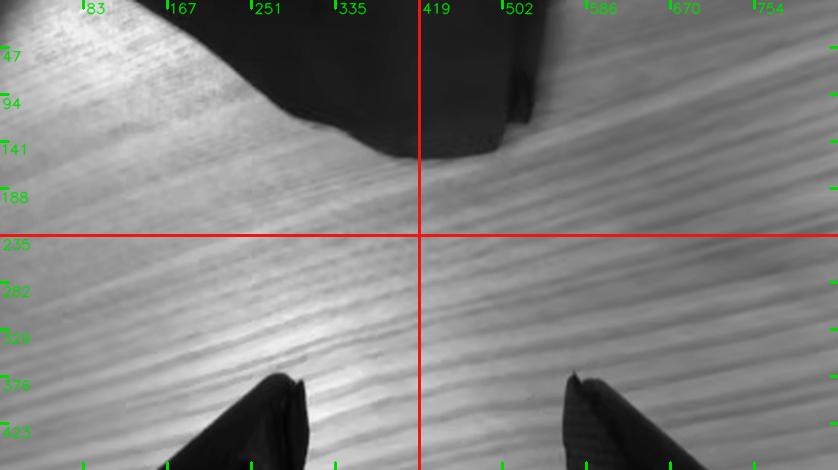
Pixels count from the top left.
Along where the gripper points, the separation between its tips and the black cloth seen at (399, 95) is 2.8 inches.
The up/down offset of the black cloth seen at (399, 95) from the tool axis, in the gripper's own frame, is 1.0 inches up.
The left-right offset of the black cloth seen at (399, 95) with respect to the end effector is 0.3 inches to the left.
